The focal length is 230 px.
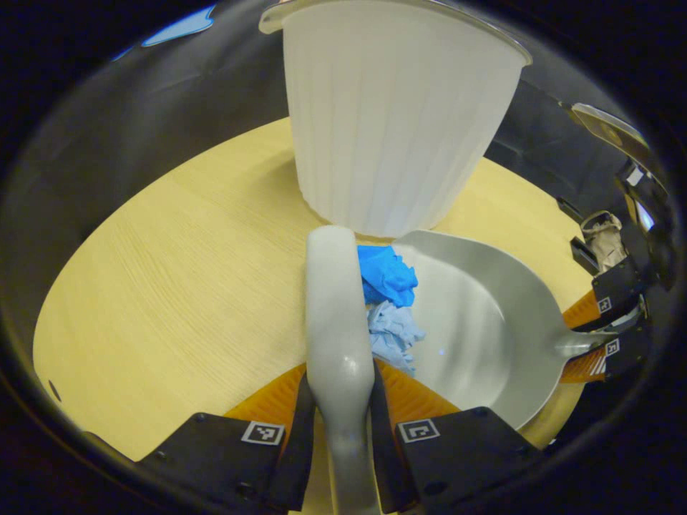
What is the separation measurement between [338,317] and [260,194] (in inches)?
8.49

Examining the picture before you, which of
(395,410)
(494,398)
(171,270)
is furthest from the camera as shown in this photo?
(171,270)

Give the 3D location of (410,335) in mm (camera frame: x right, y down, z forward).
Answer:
(52, 68, 161)

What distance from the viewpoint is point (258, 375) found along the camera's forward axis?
147mm

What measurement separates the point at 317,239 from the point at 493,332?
7.59 inches

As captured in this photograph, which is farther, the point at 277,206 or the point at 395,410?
the point at 277,206

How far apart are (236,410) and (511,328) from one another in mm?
239

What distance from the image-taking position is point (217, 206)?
0.817 feet

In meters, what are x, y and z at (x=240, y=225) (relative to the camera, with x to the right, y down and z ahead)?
(-0.113, -0.040, 0.232)

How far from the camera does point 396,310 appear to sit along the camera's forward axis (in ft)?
0.55

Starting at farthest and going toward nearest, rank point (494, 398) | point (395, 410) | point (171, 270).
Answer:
point (171, 270), point (494, 398), point (395, 410)

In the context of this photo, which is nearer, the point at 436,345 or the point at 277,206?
the point at 436,345

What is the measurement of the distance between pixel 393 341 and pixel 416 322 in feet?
0.13

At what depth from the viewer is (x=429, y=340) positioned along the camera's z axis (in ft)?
0.58

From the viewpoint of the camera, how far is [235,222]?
0.769 ft

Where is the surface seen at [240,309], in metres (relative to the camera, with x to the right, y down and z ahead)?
(-0.088, 0.050, 0.178)

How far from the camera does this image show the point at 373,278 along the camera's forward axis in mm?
171

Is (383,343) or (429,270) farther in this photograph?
(429,270)

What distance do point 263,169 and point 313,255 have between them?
0.757ft

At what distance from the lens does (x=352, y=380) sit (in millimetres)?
99

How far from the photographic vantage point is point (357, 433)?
0.09 meters

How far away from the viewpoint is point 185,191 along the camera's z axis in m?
0.27

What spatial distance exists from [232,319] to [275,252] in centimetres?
8.2
